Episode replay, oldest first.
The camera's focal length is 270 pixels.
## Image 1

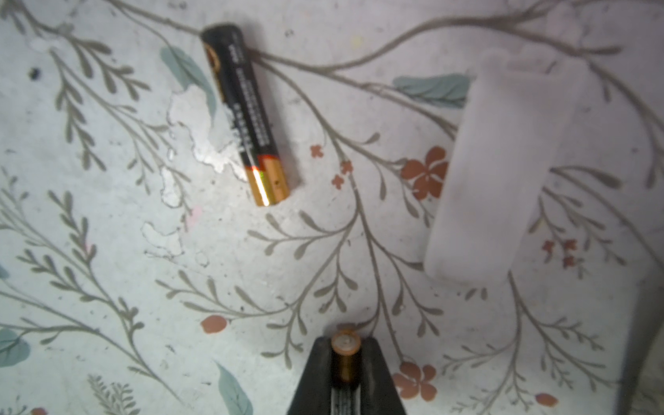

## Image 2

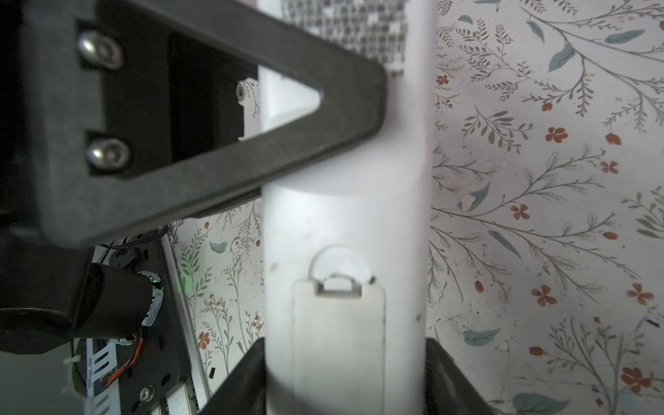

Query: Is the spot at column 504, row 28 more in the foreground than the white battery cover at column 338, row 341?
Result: no
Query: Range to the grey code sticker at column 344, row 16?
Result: 2.5 in
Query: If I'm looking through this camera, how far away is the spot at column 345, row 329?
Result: 2.7 in
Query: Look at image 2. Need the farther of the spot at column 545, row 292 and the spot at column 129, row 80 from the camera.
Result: the spot at column 545, row 292
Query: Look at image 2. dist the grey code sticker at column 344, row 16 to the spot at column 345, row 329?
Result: 2.9 in
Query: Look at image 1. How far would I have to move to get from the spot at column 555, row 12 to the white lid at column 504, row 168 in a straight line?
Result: 1.4 in
